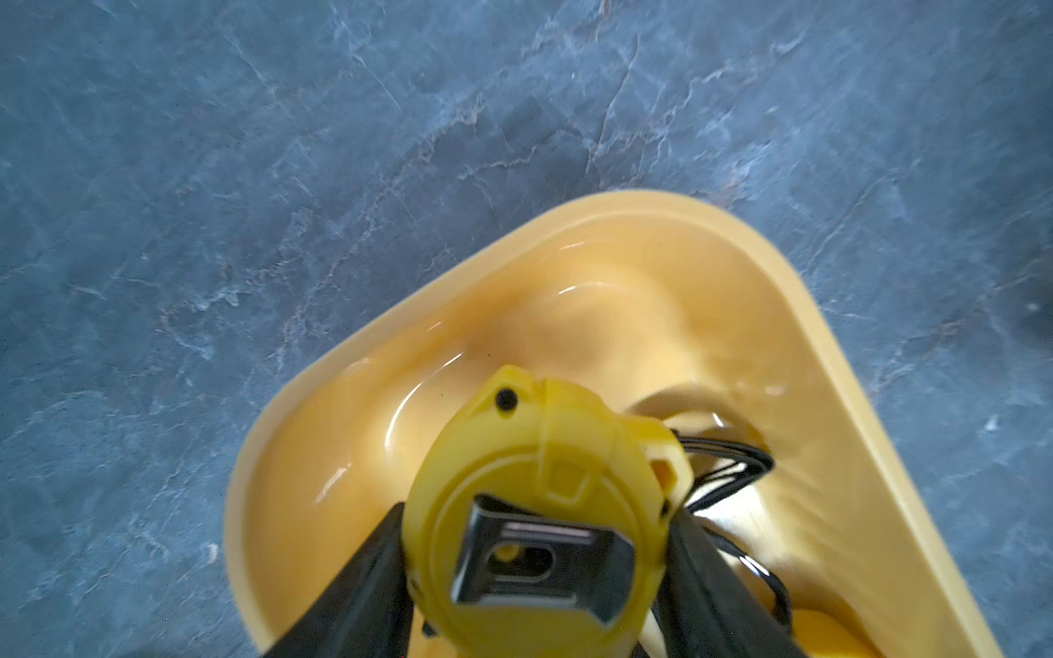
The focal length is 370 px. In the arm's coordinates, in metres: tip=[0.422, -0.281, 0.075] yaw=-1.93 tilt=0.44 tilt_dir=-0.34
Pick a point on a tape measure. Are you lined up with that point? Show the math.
Tape measure: pixel (536, 444)
Spot straight below the gripper: (531, 527)
Gap right in the picture ≈ 0.002 m
Gap up in the picture ≈ 0.027 m
Picture right, in the arm's axes = (cos(yaw), sin(yaw)) = (cos(-1.93), sin(-1.93)) = (-0.352, -0.936)
Picture up, in the arm's axes = (-sin(yaw), cos(yaw)) = (0.936, -0.352)
Move = gap right × picture right + gap up × picture up = 0.002 × (-0.352, -0.936) + 0.027 × (0.936, -0.352) = (0.025, -0.011) m
Goal = tip + move = (0.422, -0.281) + (0.025, -0.011) = (0.447, -0.292) m
Distance to move = √(0.025² + (-0.011)²) = 0.027 m
Lined up (within 0.02 m)? 0.027 ≥ 0.02, so no
